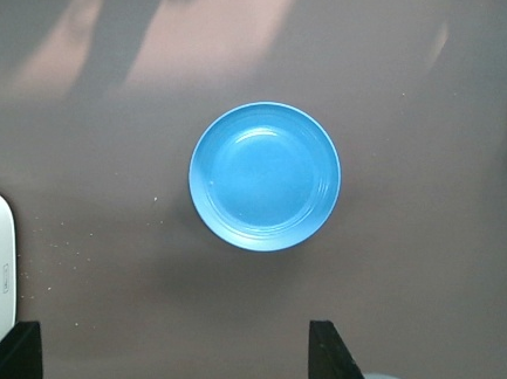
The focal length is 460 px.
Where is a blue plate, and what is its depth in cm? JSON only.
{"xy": [265, 177], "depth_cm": 61.6}
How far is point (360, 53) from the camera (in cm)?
60.8
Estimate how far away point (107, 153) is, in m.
0.625
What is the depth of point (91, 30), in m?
0.611
